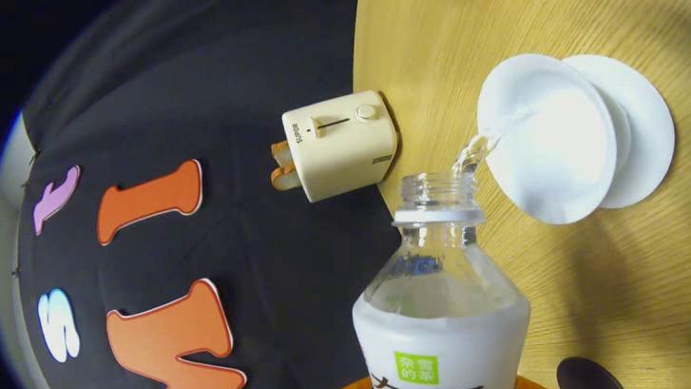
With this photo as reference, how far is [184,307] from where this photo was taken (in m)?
0.471

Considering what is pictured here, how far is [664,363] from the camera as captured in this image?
0.270 feet

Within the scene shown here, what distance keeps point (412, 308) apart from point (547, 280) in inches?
8.05

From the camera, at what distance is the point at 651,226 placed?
0.342 ft

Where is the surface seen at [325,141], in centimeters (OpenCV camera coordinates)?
(-3.2, -8.7, 43.3)

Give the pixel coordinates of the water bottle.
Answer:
(441, 362)

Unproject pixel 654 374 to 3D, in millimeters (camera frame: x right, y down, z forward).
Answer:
(208, 136, 89)

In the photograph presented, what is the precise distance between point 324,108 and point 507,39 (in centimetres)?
31.1

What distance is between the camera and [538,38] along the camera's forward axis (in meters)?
0.151

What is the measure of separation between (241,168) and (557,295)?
64.4cm

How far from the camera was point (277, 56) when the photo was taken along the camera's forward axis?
80.1 centimetres

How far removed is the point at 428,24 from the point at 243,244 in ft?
1.640

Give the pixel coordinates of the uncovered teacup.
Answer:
[547, 138]

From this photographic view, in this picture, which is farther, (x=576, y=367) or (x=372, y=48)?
(x=372, y=48)

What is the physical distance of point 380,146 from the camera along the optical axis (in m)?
0.439

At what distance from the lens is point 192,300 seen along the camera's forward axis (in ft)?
1.580

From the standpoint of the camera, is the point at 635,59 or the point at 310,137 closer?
the point at 635,59

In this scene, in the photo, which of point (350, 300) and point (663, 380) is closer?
point (663, 380)

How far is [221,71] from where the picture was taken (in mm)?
773
